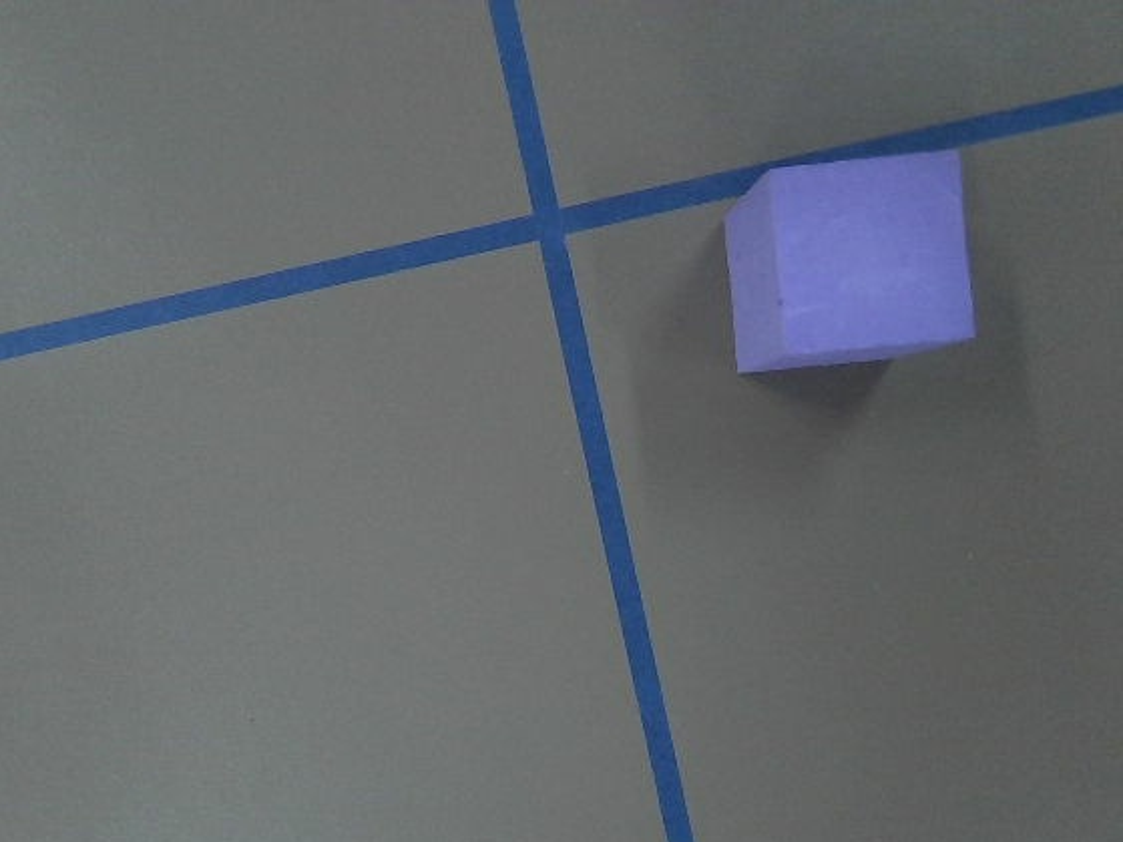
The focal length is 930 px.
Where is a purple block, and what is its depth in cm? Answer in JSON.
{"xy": [852, 262], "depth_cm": 29.4}
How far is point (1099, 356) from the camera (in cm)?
35.6
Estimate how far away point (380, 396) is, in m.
0.364
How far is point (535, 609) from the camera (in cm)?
36.7
